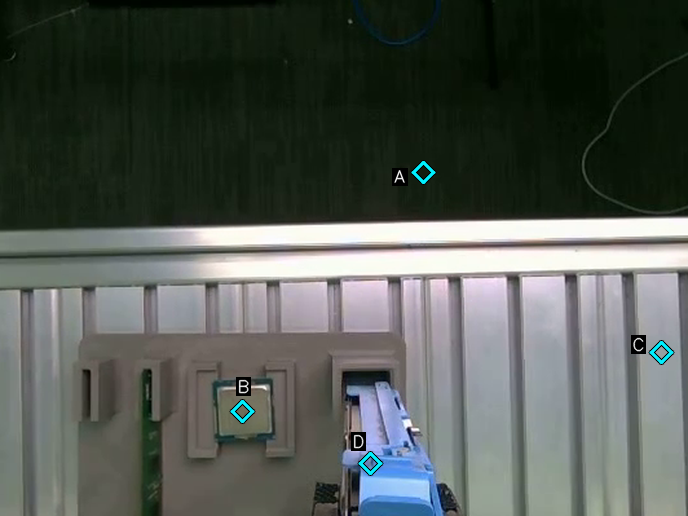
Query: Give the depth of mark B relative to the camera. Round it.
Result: Along the camera's viewing axis, mark B is 31 centimeters out.
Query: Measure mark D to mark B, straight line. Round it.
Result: Mark D and mark B are 20 centimeters apart.
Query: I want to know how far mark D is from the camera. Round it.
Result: The z-distance from the camera to mark D is 13 centimeters.
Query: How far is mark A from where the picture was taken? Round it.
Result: By my estimate, mark A is 114 centimeters from the camera.
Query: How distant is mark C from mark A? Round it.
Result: distance from mark A to mark C is roughly 85 centimeters
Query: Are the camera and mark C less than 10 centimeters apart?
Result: nope
